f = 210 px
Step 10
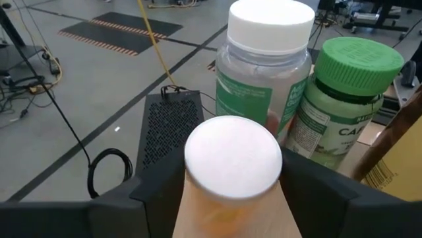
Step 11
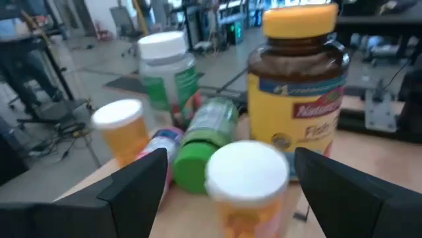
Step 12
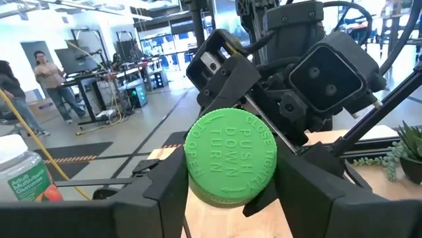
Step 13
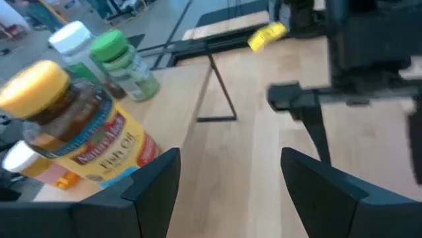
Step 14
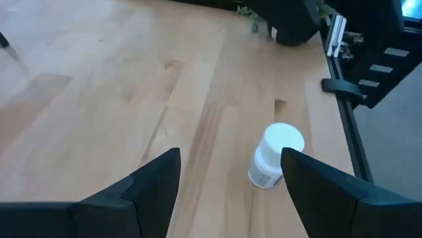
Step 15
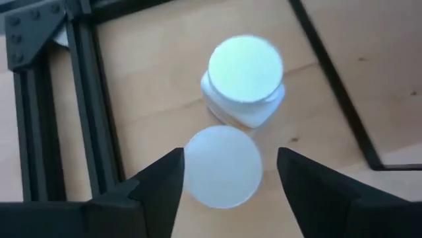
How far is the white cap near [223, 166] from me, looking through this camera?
About 4.5 inches from the camera.

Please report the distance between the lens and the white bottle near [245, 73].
Looks like 4.4 inches.

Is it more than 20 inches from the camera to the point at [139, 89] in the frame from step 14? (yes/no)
no

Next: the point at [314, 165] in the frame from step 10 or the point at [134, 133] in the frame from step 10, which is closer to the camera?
The point at [314, 165] in the frame from step 10 is the nearer one.

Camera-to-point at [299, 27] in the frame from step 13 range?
The depth is 20.4 inches.

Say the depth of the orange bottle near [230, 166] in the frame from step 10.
3.8 inches, roughly.

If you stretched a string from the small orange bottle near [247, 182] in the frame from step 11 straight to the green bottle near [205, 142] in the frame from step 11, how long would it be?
That's roughly 3.0 inches.

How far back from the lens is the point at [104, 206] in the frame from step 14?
Close to 1.8 inches.

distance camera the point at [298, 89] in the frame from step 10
Depth: 5.6 inches.

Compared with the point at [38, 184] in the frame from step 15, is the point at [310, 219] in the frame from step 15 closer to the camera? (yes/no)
yes

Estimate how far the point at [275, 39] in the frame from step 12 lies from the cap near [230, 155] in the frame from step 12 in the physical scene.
approx 6.9 inches

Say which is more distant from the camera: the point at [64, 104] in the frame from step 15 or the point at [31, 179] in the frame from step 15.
I think the point at [64, 104] in the frame from step 15.

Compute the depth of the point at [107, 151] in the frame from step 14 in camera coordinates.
It's 9.0 inches away.

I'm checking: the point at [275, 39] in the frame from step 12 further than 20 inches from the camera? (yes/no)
no

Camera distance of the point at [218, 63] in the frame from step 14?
Somewhere near 13.5 inches.

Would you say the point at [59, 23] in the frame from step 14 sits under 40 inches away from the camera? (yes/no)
yes

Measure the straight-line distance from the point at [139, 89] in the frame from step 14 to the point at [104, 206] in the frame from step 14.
I'd say 10.4 inches.

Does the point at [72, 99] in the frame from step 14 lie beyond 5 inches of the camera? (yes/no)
yes

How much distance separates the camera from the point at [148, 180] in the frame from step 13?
I'd say 2.8 inches.

